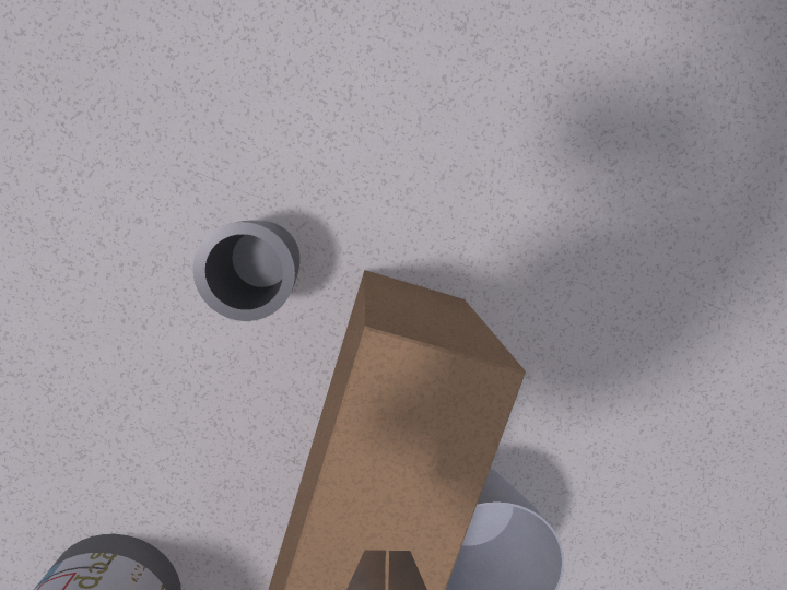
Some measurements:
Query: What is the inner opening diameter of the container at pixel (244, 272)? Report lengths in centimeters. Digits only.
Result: 3.1
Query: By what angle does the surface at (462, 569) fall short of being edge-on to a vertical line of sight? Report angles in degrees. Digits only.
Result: 12
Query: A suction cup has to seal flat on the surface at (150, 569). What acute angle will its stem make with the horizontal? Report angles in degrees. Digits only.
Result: 1
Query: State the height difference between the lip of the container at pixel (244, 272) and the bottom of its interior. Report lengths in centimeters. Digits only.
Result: 3.8
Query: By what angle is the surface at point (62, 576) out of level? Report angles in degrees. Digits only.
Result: 90
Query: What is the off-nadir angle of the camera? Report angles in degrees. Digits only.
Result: 12
